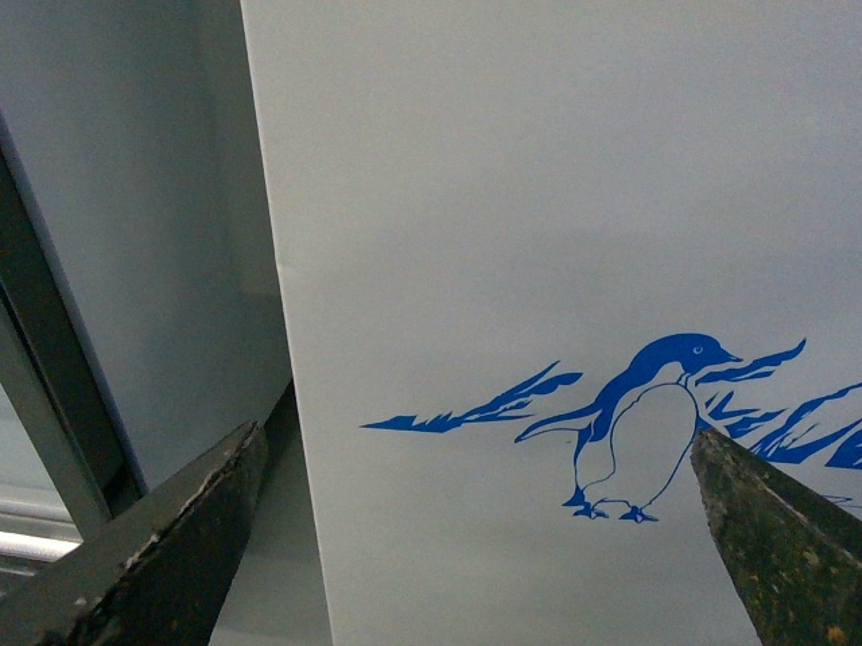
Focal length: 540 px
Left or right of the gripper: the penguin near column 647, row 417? Right.
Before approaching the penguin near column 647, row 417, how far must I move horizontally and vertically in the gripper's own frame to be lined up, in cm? 9.9 cm to the right and 10.0 cm down.
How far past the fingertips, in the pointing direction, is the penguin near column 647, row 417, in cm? About 13.0 cm.
